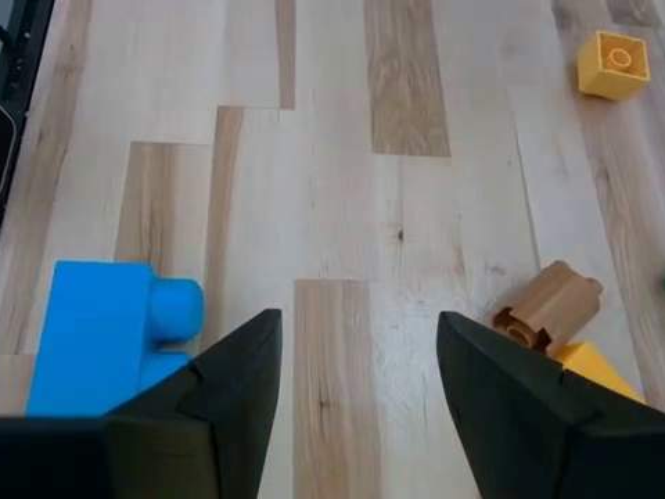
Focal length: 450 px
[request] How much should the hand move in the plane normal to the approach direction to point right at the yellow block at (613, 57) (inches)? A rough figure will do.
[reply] 7 inches to the right, then 3 inches up
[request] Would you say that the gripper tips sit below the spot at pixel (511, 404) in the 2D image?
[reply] no
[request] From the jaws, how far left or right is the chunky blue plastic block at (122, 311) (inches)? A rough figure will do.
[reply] 4 inches to the left
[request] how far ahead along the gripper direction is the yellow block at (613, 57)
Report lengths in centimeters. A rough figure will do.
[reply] approx. 20 centimeters
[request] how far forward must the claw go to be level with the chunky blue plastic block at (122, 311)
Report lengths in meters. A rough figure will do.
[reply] approx. 0.06 meters
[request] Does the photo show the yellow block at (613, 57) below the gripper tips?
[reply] no
